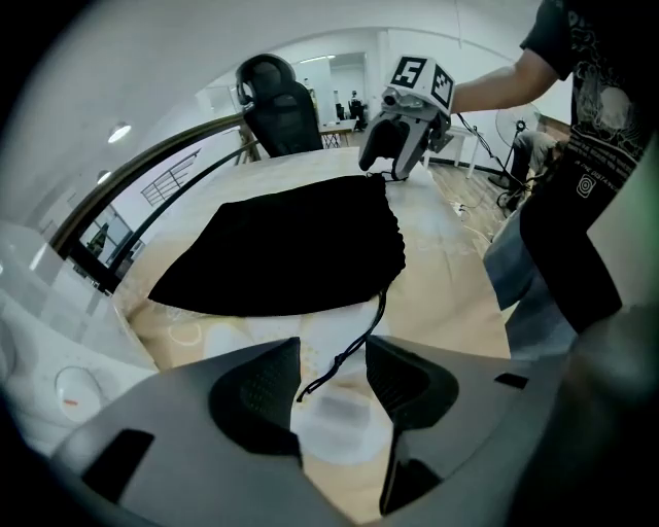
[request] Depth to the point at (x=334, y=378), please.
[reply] 10.1 centimetres
